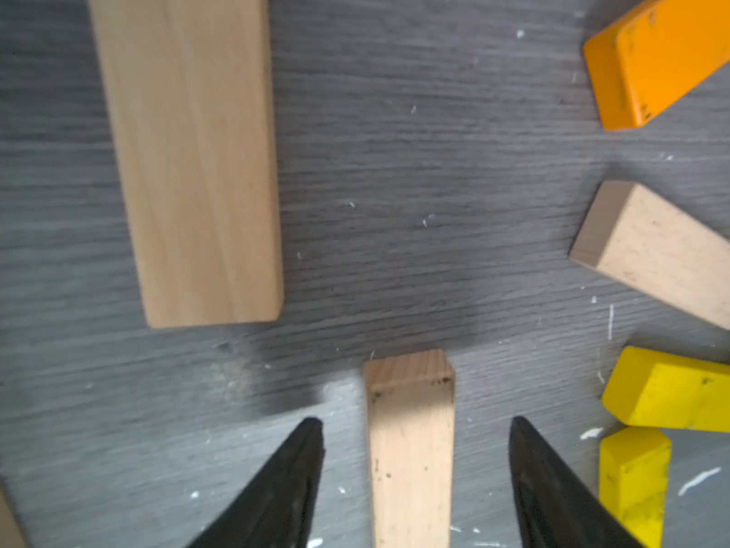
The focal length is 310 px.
Cam view up-or-down from the gripper axis for the plain tan plank at x=185, y=60: up
forward reach from the fingertips to the plain tan plank at x=185, y=60: 0.3 in
gap fingertips the plain tan block at x=410, y=383: 0.7 in
the plain tan plank at x=185, y=60 offset left or right of the gripper: left: 1.7 in
